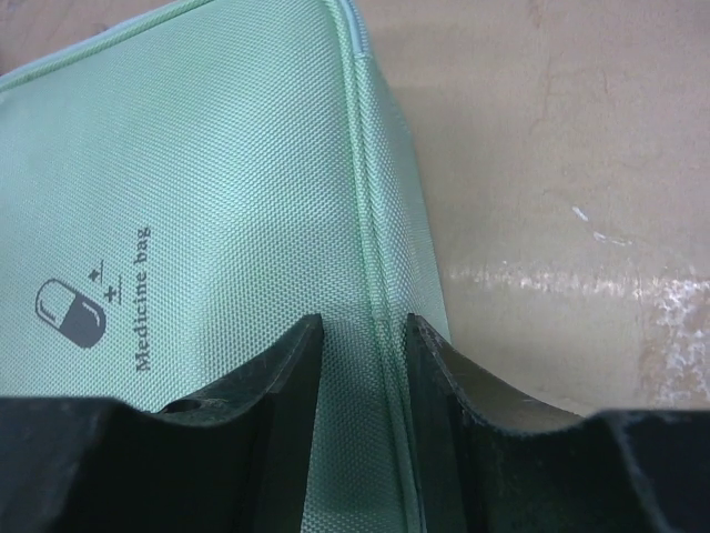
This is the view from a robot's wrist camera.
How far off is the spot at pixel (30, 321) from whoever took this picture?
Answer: Depth: 19.3 cm.
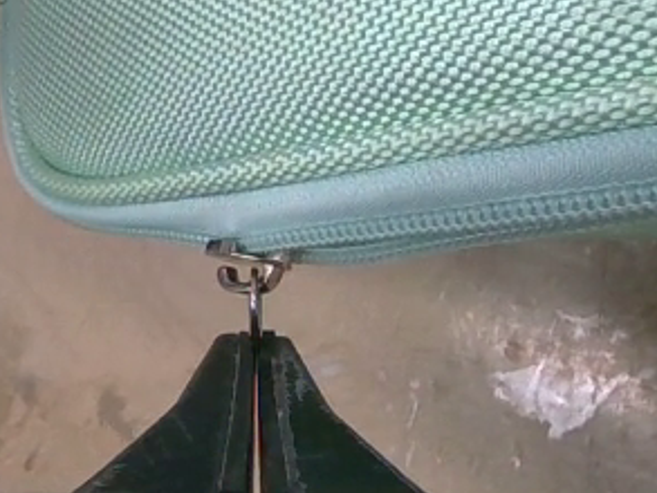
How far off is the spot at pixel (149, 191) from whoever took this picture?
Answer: Depth: 13.7 cm.
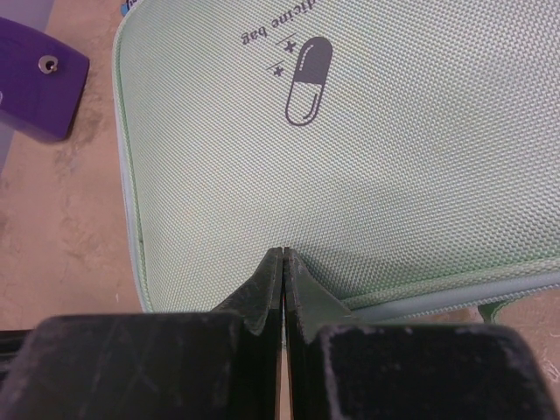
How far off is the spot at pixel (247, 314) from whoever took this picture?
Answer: Depth: 7.8 cm.
